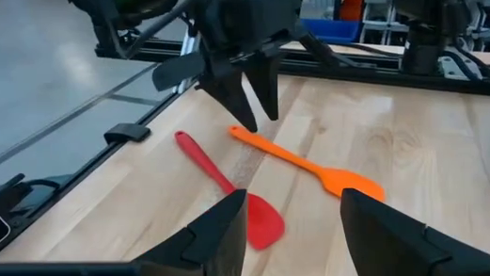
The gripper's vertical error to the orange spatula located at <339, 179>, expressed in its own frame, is 8.7 centimeters down.
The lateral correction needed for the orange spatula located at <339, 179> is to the right.
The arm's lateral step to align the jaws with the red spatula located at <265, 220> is 0.9 centimeters left.
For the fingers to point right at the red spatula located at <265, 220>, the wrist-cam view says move down.
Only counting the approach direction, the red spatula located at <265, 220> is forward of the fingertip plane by 14.4 centimeters.
